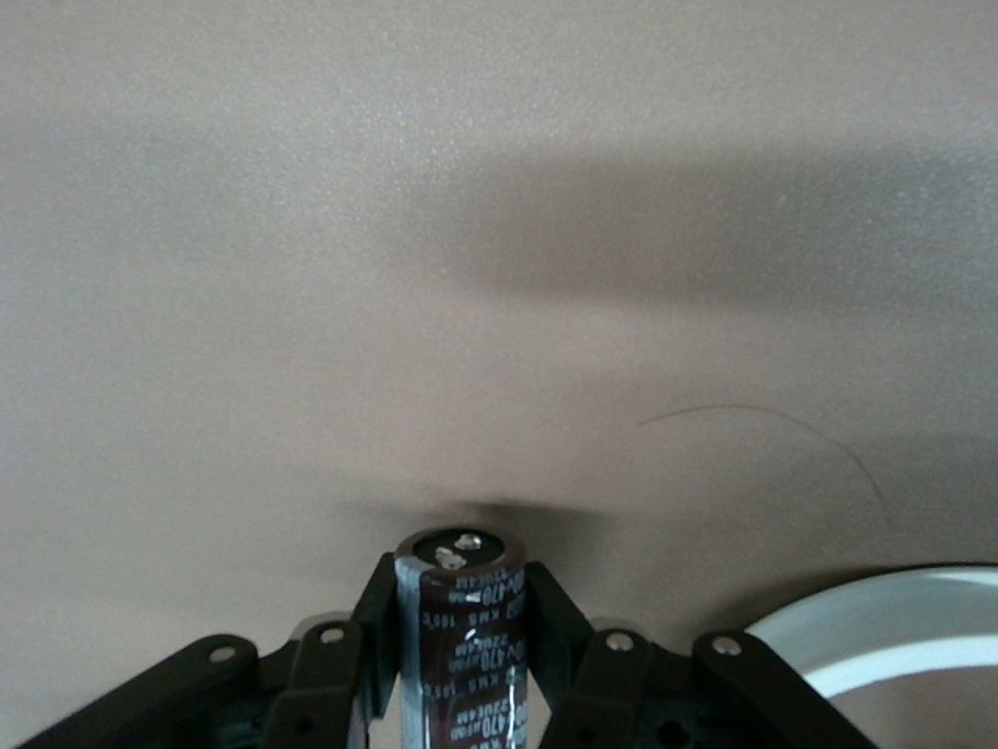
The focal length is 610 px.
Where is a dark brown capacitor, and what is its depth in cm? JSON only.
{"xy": [463, 624], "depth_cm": 12.5}
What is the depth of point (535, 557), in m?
0.17
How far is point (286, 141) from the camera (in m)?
0.14
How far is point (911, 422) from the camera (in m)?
0.14
